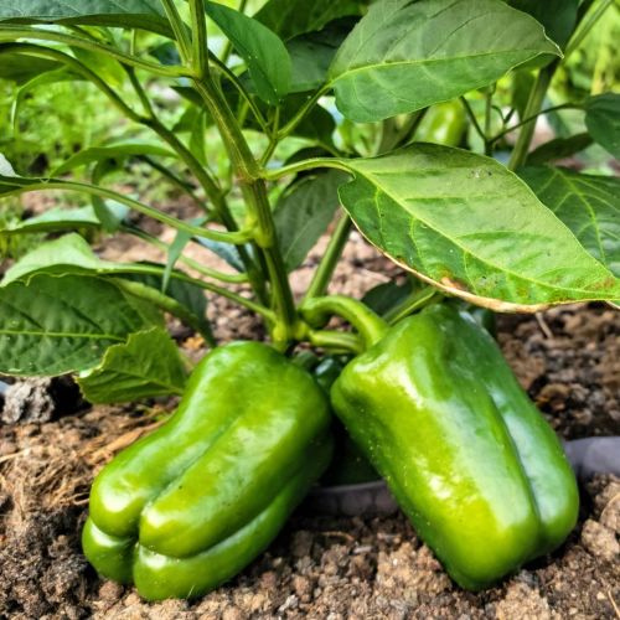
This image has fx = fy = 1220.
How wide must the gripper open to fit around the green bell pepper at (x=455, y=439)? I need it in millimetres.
Probably around 60mm.
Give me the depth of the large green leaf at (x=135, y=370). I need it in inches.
Around 19.2in.
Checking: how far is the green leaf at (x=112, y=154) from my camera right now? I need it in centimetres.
Maybe 50.4cm.
